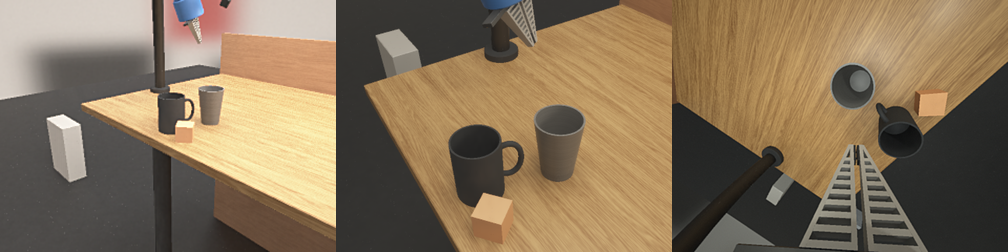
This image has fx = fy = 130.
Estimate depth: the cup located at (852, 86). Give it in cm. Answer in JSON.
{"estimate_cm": 35.0}
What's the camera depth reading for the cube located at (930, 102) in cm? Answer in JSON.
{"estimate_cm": 27.9}
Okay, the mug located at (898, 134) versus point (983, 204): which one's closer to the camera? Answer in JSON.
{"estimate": "mug located at (898, 134)"}
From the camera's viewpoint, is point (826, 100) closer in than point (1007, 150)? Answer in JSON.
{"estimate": true}
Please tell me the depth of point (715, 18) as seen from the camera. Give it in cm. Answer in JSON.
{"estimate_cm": 38.0}
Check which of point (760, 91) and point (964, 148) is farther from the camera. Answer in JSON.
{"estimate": "point (964, 148)"}
